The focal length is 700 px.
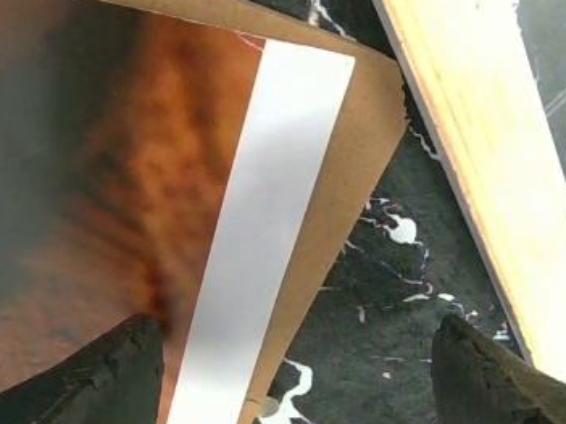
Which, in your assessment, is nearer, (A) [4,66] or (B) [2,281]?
(A) [4,66]

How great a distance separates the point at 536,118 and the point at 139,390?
0.08m

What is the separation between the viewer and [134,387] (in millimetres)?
122

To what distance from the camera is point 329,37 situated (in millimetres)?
119

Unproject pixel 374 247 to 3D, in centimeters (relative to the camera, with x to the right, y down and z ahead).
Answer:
(2.0, 0.8, 14.8)

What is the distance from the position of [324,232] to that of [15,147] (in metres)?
0.06

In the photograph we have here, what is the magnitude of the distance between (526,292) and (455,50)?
49 mm

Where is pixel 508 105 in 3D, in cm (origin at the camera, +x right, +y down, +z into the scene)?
(3.6, -1.7, 11.0)

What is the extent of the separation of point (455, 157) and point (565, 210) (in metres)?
0.02

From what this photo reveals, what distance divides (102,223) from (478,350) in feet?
0.24

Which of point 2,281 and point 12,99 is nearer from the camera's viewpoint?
point 12,99

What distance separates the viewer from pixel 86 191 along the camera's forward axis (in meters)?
0.13

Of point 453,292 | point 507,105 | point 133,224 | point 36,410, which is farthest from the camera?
point 453,292

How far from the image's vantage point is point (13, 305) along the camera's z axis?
0.14 metres

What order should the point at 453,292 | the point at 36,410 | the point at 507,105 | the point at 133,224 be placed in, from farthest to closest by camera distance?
the point at 453,292 → the point at 133,224 → the point at 507,105 → the point at 36,410

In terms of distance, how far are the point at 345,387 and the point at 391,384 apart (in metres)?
0.01

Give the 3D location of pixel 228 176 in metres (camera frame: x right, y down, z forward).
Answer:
(-0.010, -0.006, 0.130)

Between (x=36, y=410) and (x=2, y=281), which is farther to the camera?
(x=2, y=281)

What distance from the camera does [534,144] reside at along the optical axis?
0.11 meters

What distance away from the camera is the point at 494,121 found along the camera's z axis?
11.1 centimetres

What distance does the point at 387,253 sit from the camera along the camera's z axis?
0.489 feet

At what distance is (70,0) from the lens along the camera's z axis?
0.369 ft

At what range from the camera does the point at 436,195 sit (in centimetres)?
14.3
